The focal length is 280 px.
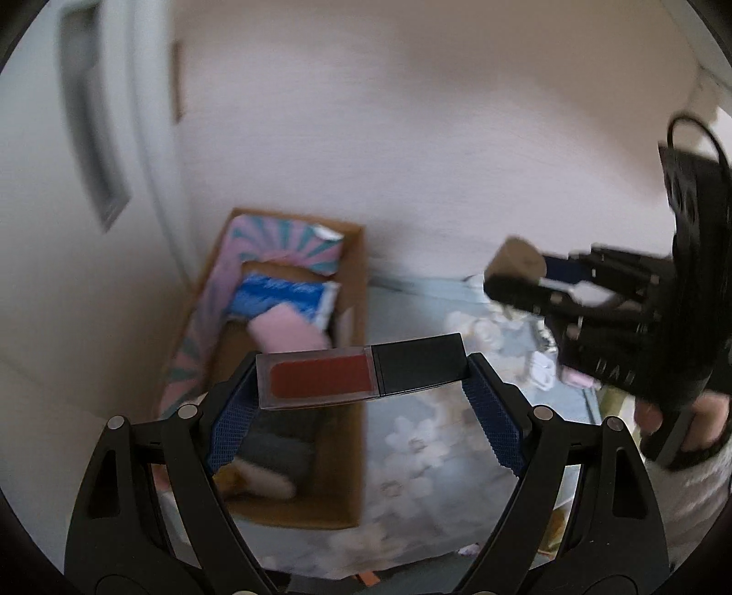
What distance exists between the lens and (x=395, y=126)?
0.844 feet

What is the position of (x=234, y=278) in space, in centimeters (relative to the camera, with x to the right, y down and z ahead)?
(-17.7, -2.8, 35.5)

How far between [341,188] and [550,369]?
464 millimetres

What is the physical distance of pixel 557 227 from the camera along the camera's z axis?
31.9 centimetres

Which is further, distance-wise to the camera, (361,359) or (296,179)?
(296,179)

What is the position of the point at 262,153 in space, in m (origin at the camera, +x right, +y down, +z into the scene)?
(-0.122, -0.176, 0.290)

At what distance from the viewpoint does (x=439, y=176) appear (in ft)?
0.979

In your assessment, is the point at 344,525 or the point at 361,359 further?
the point at 344,525

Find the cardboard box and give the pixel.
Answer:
(341, 465)

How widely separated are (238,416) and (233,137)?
322mm

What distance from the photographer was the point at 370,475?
0.291m

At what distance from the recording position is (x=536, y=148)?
244 millimetres

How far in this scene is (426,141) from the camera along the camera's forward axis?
26.6 centimetres

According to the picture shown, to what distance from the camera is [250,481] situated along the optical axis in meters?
0.220

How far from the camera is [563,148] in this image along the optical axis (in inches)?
9.21

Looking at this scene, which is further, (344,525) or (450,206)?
(450,206)

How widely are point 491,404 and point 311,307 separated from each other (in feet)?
0.920

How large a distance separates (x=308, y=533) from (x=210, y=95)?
517mm
